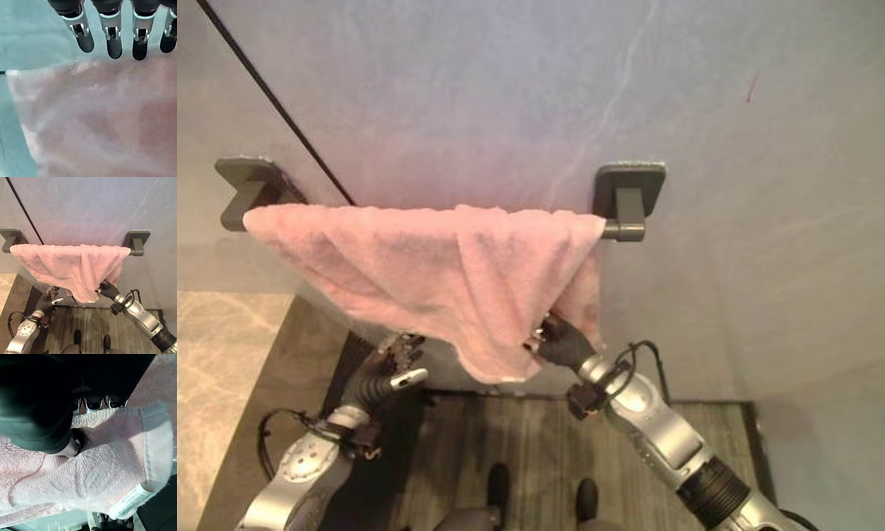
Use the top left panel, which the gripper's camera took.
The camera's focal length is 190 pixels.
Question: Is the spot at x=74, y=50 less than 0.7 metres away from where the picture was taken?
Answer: Yes

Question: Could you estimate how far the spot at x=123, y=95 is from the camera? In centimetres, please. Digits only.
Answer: 25.7

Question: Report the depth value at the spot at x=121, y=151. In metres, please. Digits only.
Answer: 0.263

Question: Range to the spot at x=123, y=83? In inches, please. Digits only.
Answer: 10.0

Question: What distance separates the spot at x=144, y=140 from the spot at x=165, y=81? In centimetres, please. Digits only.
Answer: 8.4

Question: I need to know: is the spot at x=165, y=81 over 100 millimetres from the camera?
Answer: Yes

